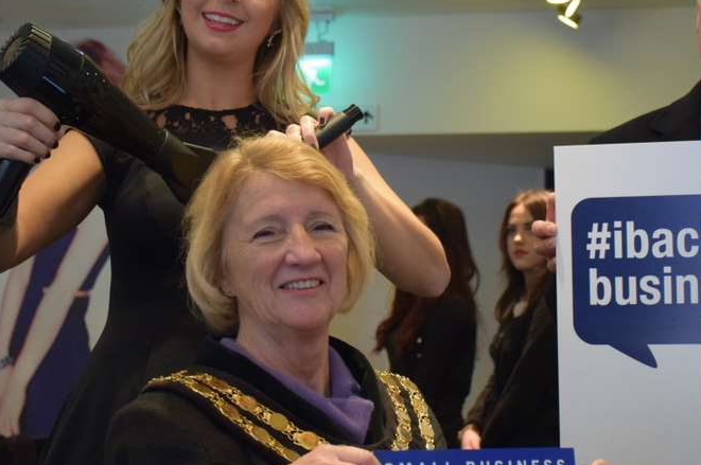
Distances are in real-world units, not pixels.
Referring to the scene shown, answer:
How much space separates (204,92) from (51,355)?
17.5 feet

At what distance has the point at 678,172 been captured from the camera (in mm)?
1663

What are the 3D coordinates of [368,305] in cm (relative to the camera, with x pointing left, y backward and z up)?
(-13, -793, -50)

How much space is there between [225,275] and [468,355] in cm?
326

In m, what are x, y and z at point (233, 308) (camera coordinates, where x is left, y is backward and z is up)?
(0.17, -1.69, -0.11)

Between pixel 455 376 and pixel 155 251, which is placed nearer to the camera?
pixel 155 251

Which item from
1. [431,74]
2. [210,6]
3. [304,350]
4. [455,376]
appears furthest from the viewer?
[431,74]

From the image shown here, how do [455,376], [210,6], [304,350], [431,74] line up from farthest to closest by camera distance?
1. [431,74]
2. [455,376]
3. [210,6]
4. [304,350]

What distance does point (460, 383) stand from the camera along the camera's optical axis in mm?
4806

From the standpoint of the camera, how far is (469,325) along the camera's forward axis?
482 cm

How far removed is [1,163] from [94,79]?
0.57ft

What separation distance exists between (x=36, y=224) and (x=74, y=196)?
93 millimetres

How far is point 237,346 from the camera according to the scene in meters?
1.63

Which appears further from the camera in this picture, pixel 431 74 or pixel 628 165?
pixel 431 74

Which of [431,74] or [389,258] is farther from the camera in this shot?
[431,74]

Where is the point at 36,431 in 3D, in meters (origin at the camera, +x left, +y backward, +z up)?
(1.83, -6.86, -1.16)

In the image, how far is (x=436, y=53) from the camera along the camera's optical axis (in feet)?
23.8

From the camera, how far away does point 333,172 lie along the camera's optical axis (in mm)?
1690

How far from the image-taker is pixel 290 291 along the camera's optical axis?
5.30ft

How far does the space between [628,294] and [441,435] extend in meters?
0.36

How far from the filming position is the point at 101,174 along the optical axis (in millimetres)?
1886

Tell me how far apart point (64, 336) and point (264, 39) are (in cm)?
534

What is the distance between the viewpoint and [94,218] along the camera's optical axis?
284 inches
